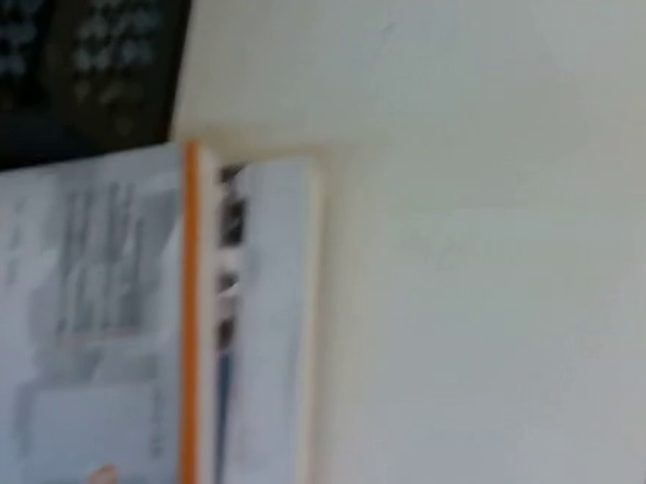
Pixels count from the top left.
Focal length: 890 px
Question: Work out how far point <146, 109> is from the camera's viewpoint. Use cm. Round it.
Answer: approximately 49 cm

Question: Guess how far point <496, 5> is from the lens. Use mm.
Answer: approximately 470 mm

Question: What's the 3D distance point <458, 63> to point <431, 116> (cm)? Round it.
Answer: approximately 3 cm

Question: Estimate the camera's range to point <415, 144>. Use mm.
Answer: approximately 446 mm

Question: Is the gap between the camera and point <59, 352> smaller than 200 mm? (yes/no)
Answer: no

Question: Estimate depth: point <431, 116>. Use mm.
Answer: approximately 450 mm

